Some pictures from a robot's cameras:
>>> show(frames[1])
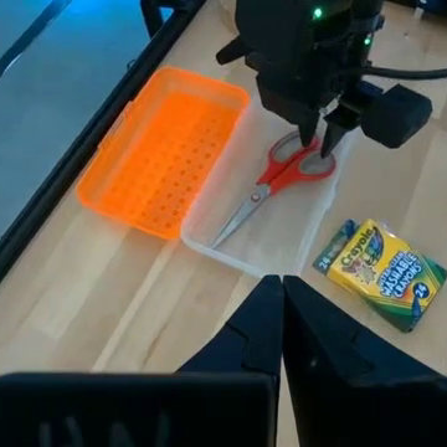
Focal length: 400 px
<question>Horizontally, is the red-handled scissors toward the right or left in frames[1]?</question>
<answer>Right.</answer>
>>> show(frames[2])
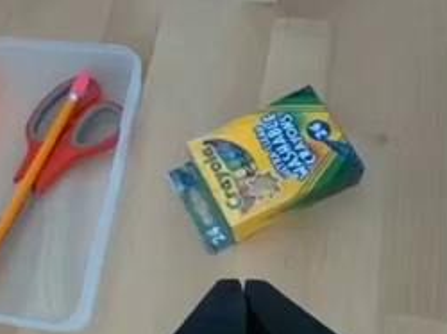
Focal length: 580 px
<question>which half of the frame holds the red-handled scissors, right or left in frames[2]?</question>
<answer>Left.</answer>
